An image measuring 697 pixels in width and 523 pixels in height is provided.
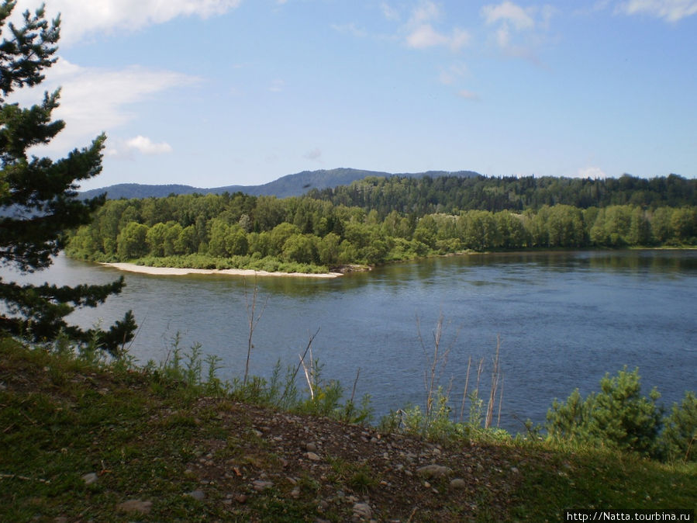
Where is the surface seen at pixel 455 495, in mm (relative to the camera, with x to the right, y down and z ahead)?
(933, 2039, 4383)

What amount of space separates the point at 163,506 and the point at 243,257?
71599 millimetres

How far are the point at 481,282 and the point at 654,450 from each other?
42529 mm

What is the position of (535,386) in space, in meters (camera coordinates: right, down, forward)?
(7.56, 5.03, 20.33)

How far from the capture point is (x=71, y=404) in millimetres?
4721

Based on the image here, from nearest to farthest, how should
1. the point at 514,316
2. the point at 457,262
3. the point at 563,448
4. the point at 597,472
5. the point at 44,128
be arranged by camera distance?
the point at 597,472, the point at 563,448, the point at 44,128, the point at 514,316, the point at 457,262

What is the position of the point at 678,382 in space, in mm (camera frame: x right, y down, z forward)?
(13340, 4900, 20306)

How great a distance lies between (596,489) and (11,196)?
34.6 ft

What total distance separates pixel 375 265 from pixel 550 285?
34.4 meters

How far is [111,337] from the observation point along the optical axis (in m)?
11.4

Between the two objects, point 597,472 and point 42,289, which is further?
point 42,289

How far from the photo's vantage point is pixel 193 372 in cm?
629

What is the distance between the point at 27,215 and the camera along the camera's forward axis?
1053 cm

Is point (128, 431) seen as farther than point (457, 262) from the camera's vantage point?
No

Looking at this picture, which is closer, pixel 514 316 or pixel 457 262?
pixel 514 316

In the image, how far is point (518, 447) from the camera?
5669mm

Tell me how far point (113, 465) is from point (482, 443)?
3782 millimetres

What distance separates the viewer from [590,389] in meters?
19.9

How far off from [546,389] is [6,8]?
2044 cm

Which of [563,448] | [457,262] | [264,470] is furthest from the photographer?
[457,262]

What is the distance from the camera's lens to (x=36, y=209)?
34.6 feet

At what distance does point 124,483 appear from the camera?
3.76 meters

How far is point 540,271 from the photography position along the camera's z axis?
2448 inches
